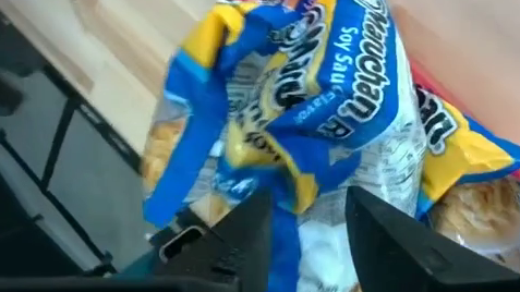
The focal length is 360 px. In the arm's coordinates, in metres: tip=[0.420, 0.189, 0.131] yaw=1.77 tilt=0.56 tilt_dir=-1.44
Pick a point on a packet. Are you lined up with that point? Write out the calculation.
Packet: at (471, 157)
Spot straight below the gripper: (324, 200)
Gap right in the picture ≈ 0.037 m
Gap up in the picture ≈ 0.014 m
Picture right, in the arm's axes = (cos(yaw), sin(yaw)) = (cos(1.77), sin(1.77)) = (-0.198, 0.980)
Picture up, in the arm's axes = (-sin(yaw), cos(yaw)) = (-0.980, -0.198)
Move = gap right × picture right + gap up × picture up = 0.037 × (-0.198, 0.980) + 0.014 × (-0.980, -0.198) = (-0.021, 0.033) m
Goal = tip + move = (0.420, 0.189) + (-0.021, 0.033) = (0.399, 0.222) m
Distance to move = √((-0.021)² + 0.033²) = 0.039 m
Lined up (within 0.02 m)? 0.039 ≥ 0.02, so no
